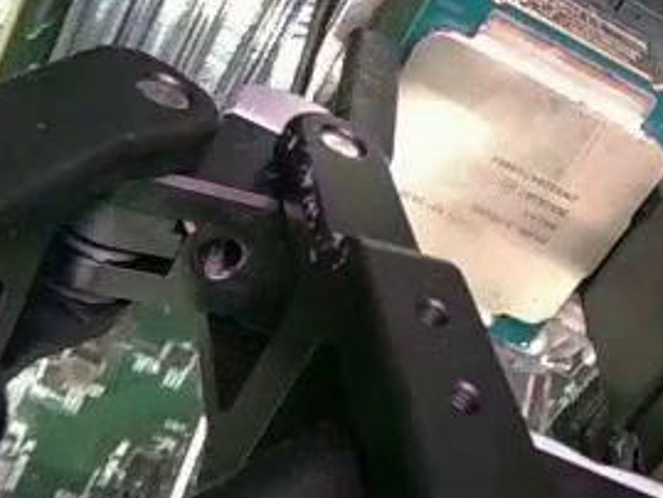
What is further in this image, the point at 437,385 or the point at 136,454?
the point at 136,454

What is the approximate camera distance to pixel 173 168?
105mm

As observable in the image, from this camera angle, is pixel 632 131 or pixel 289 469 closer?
pixel 289 469

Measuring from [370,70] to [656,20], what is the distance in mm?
54

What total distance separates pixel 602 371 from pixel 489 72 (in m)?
0.05

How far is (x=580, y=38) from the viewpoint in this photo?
0.14 meters

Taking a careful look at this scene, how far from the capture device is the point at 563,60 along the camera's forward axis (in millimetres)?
138

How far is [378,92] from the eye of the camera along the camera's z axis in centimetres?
13.0

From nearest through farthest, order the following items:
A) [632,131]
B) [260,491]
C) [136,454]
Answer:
[260,491], [632,131], [136,454]

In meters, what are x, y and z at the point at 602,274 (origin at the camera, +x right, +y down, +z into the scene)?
(0.043, 0.004, 0.150)

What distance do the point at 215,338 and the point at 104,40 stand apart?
0.254 feet

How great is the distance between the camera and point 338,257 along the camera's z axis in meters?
0.09

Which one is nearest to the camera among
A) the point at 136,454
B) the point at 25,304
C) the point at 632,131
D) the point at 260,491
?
the point at 260,491

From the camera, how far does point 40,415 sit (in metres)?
0.22

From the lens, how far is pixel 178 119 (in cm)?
10.4

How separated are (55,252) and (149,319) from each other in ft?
0.34

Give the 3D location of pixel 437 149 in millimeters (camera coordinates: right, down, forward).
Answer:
(16, -15, 143)

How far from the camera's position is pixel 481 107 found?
5.44 inches

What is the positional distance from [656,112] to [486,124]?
0.084 ft

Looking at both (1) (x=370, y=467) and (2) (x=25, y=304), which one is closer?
(1) (x=370, y=467)

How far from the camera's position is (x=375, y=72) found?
133 mm

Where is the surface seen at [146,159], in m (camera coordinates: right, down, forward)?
(-0.018, -0.009, 0.100)
